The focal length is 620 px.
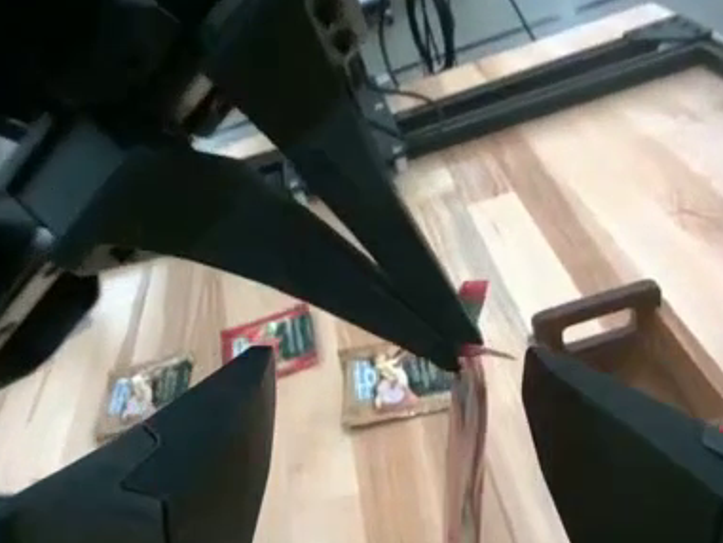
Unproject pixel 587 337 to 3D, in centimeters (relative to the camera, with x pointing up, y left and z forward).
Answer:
(-3.8, -13.2, 36.6)

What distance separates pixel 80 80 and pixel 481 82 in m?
0.638

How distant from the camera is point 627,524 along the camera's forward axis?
0.077 m

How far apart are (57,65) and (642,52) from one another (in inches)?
25.86

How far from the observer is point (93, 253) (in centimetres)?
11.0

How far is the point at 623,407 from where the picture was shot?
0.082m

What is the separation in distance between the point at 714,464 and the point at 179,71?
0.105 metres

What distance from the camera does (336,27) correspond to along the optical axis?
116mm

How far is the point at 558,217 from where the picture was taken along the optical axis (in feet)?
1.632

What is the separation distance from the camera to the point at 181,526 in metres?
0.063

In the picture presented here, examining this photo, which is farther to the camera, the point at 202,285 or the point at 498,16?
the point at 498,16

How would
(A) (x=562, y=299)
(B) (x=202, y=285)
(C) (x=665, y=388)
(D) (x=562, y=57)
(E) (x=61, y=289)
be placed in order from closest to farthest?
(E) (x=61, y=289), (C) (x=665, y=388), (A) (x=562, y=299), (B) (x=202, y=285), (D) (x=562, y=57)

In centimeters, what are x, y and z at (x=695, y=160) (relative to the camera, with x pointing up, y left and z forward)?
(9.0, -27.0, 50.5)

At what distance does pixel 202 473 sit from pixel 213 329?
457mm

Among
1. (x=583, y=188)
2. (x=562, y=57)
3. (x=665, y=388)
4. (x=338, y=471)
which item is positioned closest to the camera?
(x=665, y=388)

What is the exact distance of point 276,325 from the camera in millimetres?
492

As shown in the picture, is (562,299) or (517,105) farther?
(517,105)

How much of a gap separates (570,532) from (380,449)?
298 millimetres

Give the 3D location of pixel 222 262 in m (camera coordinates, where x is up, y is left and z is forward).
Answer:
(0.002, 0.027, 0.119)

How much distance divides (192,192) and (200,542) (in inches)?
2.51

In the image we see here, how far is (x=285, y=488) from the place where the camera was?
0.378 m

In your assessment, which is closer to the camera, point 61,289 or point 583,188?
point 61,289

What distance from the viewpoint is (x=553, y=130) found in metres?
0.597
